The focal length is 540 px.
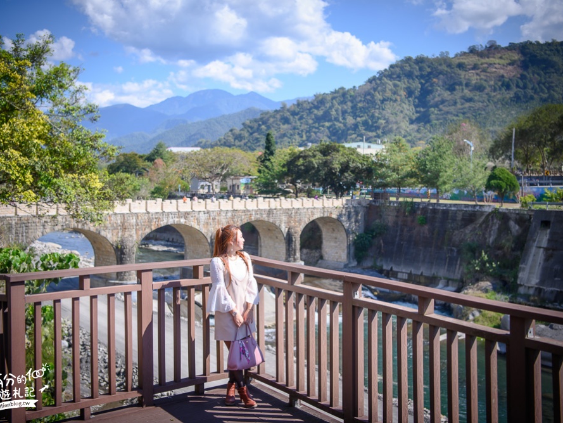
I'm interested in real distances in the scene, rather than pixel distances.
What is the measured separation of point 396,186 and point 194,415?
2888 cm

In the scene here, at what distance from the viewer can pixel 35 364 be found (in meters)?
3.04

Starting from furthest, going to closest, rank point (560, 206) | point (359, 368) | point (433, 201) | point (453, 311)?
point (433, 201) > point (560, 206) > point (453, 311) > point (359, 368)

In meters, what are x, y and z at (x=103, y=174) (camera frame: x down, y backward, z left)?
(-0.81, -11.81, 3.93)

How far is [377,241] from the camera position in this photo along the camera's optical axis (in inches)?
1114

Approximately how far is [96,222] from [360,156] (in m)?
22.7

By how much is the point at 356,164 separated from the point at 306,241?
5.47m

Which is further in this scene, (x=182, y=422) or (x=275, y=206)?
(x=275, y=206)

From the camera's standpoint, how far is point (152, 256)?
3232 centimetres

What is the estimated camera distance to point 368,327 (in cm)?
286

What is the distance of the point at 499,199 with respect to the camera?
27.9 metres

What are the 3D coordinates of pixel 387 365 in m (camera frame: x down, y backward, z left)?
(0.81, -2.82, -0.56)

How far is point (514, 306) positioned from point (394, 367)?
1091 cm

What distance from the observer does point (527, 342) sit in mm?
2180

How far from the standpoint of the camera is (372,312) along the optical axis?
2.87 metres

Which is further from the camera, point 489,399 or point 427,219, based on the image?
point 427,219

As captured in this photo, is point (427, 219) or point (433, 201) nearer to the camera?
point (427, 219)

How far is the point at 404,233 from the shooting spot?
87.5 feet

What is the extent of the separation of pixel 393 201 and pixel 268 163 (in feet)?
47.4

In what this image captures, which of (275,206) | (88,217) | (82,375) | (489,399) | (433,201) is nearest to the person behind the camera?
(489,399)

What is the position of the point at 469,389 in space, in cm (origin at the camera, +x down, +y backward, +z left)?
(81, -247, -86)

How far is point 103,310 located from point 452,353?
46.4 ft

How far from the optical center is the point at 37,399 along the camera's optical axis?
3.00 metres
